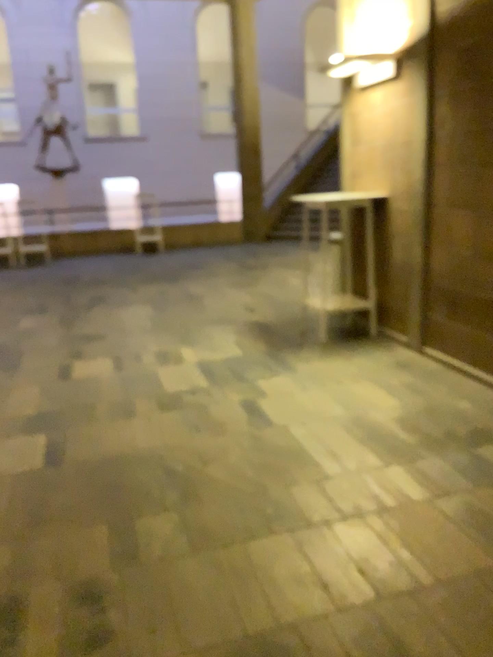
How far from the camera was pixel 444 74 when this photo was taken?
11.6ft

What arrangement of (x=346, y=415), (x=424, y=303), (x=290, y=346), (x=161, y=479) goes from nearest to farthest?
(x=161, y=479)
(x=346, y=415)
(x=424, y=303)
(x=290, y=346)

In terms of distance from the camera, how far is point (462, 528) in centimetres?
216

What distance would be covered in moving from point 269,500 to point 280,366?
1762 millimetres

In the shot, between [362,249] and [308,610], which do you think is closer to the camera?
[308,610]

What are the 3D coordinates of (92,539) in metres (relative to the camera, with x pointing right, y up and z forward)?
(-0.60, -0.86, 2.20)

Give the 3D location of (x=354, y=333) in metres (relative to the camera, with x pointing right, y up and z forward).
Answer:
(0.93, -0.11, 4.76)

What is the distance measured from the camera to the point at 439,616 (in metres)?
1.74

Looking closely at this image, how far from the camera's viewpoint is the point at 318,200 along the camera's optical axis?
4457 mm

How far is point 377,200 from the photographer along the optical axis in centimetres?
455

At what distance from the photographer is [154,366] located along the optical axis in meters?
4.25

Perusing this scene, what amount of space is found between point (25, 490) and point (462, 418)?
2.29 meters

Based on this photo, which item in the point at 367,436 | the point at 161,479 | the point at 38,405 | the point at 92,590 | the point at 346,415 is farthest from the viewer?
the point at 38,405

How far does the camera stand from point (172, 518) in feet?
7.56

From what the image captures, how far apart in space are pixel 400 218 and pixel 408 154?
18.8 inches

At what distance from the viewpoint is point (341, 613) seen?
176cm

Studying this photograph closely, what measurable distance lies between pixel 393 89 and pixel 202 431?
282 cm

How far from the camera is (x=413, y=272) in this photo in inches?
162

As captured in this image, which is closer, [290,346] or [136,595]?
[136,595]

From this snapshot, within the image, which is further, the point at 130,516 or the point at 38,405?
the point at 38,405

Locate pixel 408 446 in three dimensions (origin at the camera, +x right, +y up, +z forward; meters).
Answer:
(0.82, -0.63, 2.81)

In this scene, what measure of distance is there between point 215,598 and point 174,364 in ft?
8.31

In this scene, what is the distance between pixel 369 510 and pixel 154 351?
8.84 ft
